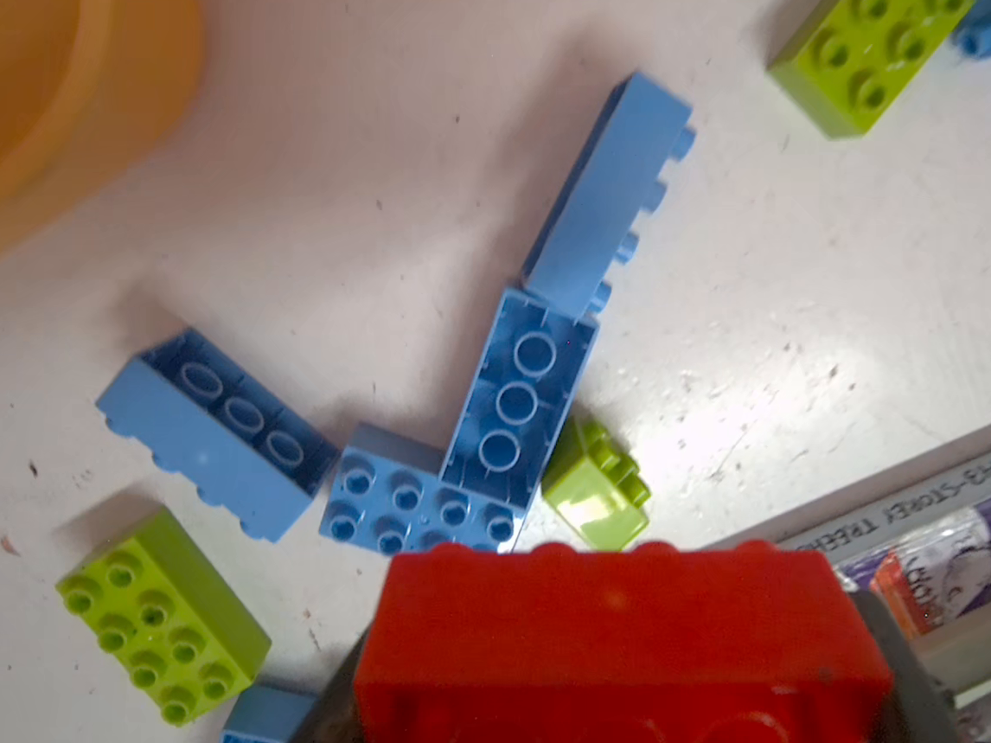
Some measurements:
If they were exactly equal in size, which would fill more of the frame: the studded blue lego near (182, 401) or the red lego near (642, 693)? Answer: the red lego
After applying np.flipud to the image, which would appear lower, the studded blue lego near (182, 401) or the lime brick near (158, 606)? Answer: the studded blue lego
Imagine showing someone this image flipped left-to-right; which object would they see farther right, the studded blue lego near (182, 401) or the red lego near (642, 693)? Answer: the studded blue lego
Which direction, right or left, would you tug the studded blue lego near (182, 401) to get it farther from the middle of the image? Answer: left
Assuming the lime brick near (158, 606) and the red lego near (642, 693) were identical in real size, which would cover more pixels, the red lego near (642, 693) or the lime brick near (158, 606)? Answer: the red lego
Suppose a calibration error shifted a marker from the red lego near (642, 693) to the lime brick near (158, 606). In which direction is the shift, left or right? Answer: left
